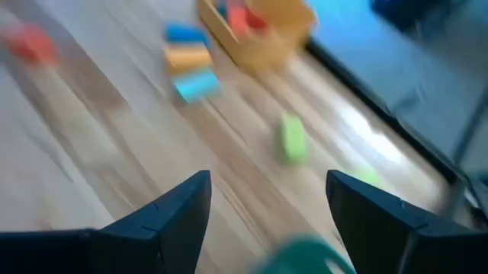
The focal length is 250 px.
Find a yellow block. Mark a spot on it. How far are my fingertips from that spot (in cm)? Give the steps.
Where the fingertips would meet: at (272, 180), depth ≈ 10.9 cm
Yellow block: at (188, 58), depth ≈ 34.5 cm
Ahead = object depth − fingertip depth = 34.5 − 10.9 = 23.6 cm
Right of the fingertips ≈ -9.4 cm
Down from the fingertips ≈ -13.0 cm
Straight-line distance = √(ahead² + right² + down²) = √(23.6² + (-9.4)² + (-13.0)²) = 28.5 cm
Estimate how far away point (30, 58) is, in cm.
30.3
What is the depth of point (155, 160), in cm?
29.5
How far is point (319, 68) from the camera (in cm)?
45.8
